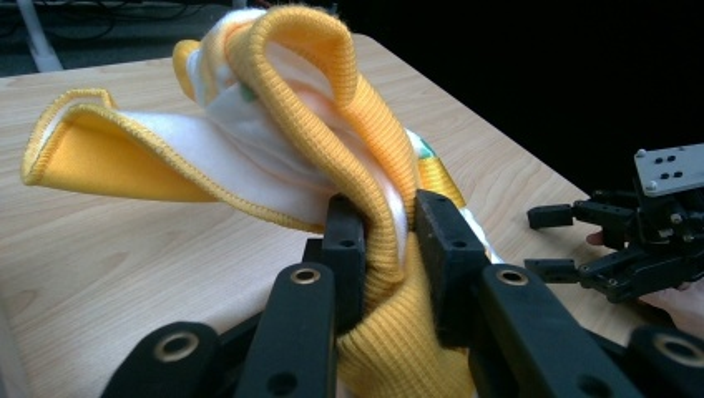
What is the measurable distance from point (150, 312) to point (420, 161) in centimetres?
19.6

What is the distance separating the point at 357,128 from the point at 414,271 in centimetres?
4.2

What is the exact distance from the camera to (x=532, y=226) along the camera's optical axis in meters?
0.373

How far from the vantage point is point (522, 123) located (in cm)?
98.9

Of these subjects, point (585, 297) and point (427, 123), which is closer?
point (585, 297)

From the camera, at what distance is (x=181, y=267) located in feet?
0.824

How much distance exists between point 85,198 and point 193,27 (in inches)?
71.12

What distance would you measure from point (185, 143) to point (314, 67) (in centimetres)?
4.2

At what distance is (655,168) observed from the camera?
269 millimetres

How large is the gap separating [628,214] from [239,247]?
329 millimetres

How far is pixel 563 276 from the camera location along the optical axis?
11.79 inches

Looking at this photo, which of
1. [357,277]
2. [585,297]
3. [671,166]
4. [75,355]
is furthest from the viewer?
[585,297]

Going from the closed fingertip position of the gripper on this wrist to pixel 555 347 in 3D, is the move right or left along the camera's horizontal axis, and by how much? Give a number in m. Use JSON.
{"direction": "right", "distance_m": 0.021}

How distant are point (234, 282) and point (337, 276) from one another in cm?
19.7

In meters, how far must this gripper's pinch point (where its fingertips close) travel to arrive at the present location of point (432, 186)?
0.033

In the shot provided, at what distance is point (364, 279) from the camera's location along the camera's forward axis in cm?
9.2

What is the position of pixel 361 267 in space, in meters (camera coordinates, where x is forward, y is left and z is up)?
(0.079, -0.002, -0.015)

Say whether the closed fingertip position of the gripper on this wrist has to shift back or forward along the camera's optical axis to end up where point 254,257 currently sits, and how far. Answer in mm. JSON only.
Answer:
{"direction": "forward", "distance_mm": 158}

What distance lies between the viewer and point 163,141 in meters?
0.096

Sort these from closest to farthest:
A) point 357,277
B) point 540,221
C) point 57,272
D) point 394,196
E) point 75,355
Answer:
point 357,277
point 394,196
point 75,355
point 57,272
point 540,221

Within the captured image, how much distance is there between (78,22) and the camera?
152.6 centimetres

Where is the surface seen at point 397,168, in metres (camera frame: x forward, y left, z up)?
(0.106, -0.013, 0.009)

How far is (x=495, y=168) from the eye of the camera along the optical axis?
433 mm

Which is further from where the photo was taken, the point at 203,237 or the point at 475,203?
the point at 475,203

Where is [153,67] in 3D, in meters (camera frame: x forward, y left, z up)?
(0.394, 0.219, 0.146)

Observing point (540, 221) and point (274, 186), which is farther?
point (540, 221)

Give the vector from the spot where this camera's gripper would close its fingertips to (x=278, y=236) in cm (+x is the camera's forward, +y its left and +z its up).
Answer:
(17.6, 6.9, -2.2)
